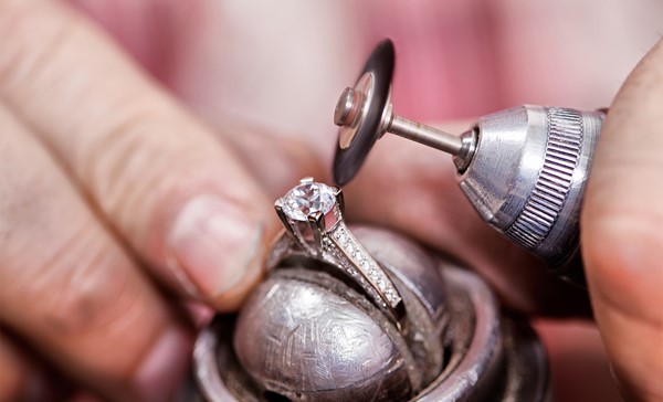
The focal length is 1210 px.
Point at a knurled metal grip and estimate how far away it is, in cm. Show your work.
Pixel: (534, 179)
Opposite edges: (523, 106), (551, 270)
Apparent span = √((551 − 523)² + (270 − 106)²) = 166 px
Real span ≈ 2.2 cm
Distance from the camera = focal length × real span ÷ apparent span = 1210 × 2.2 ÷ 166 = 16.0 cm
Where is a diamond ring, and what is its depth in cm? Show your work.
Pixel: (332, 240)
Opposite edges: (286, 193), (401, 310)
Apparent span = √((401 − 286)² + (310 − 193)²) = 164 px
Real span ≈ 2.2 cm
Distance from the camera = focal length × real span ÷ apparent span = 1210 × 2.2 ÷ 164 = 16.2 cm
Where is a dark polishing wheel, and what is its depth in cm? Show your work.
Pixel: (370, 114)
Opposite edges: (343, 184), (390, 40)
Apparent span = √((390 − 343)² + (184 − 40)²) = 151 px
Real span ≈ 2.0 cm
Distance from the camera = focal length × real span ÷ apparent span = 1210 × 2.0 ÷ 151 = 16.0 cm
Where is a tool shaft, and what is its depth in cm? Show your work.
Pixel: (425, 135)
Opposite edges: (390, 124), (462, 147)
Apparent span = √((462 − 390)² + (147 − 124)²) = 76 px
Real span ≈ 1.0 cm
Distance from the camera = focal length × real span ÷ apparent span = 1210 × 1.0 ÷ 76 = 15.9 cm
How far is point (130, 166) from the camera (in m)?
0.221
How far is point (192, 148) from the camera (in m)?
0.221
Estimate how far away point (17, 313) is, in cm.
21.9
